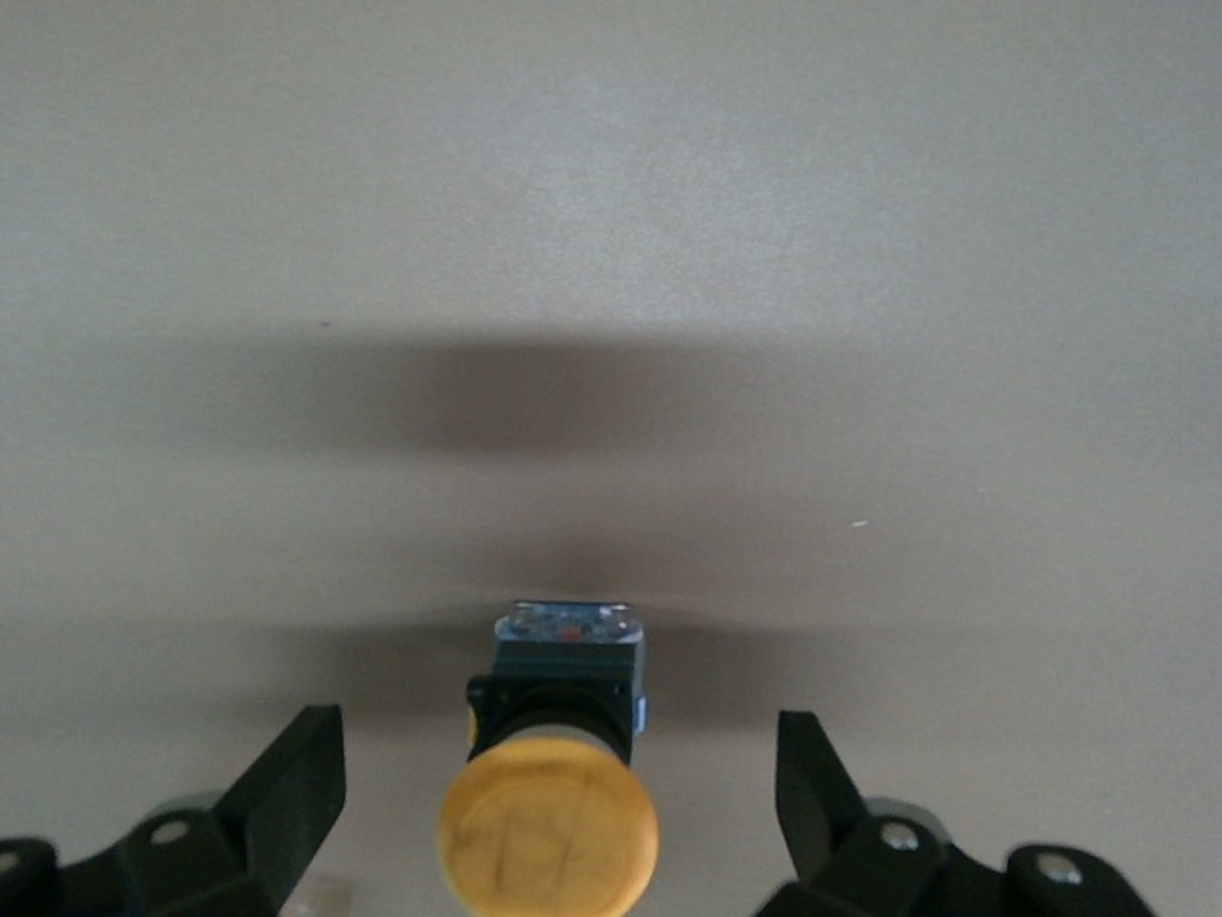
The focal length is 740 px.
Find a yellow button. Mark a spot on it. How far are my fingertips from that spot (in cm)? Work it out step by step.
Where the fingertips would meet: at (567, 730), depth ≈ 16.4 cm
Yellow button: at (545, 826), depth ≈ 12.4 cm
Ahead = object depth - fingertip depth = 12.4 - 16.4 = -4.0 cm
Right of the fingertips ≈ -0.1 cm
Down from the fingertips ≈ 0.2 cm
Straight-line distance = √(ahead² + right² + down²) = √((-4.0)² + (-0.1)² + 0.2²) = 4.0 cm
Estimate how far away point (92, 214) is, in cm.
17.8
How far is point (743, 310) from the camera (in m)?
0.18
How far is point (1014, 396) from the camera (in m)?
0.19
